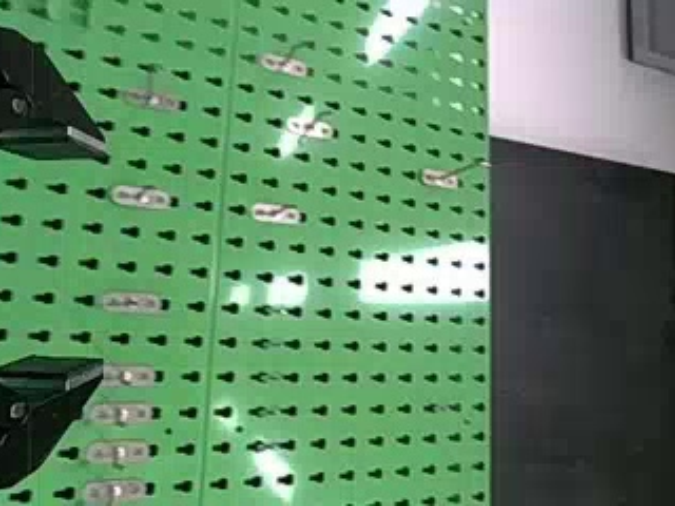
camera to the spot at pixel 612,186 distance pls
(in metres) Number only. 1.10
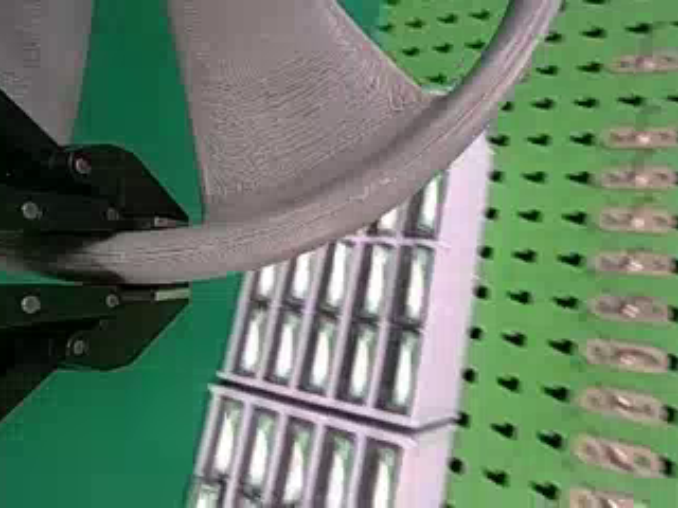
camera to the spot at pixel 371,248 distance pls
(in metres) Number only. 0.45
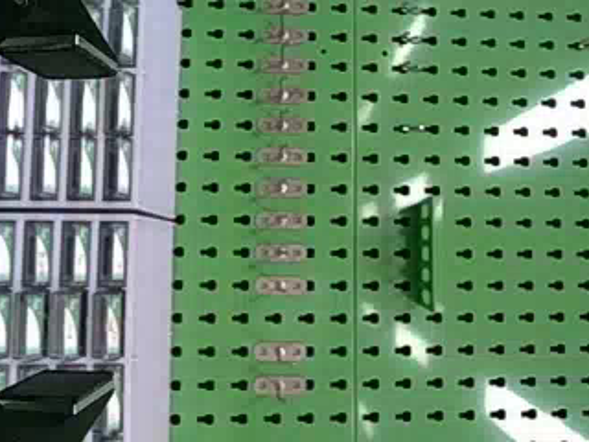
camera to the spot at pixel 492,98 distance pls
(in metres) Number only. 0.64
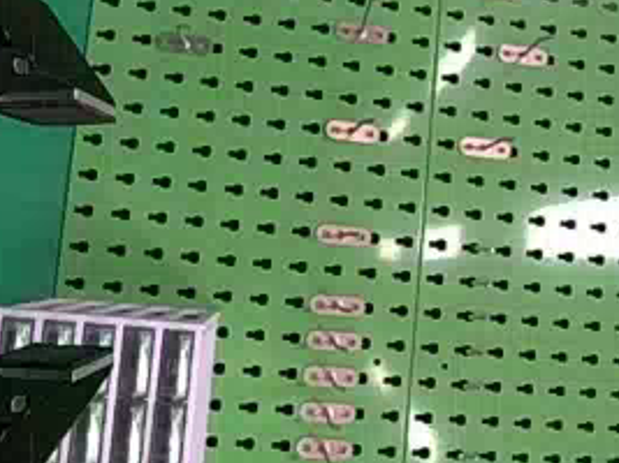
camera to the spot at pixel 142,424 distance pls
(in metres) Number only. 0.53
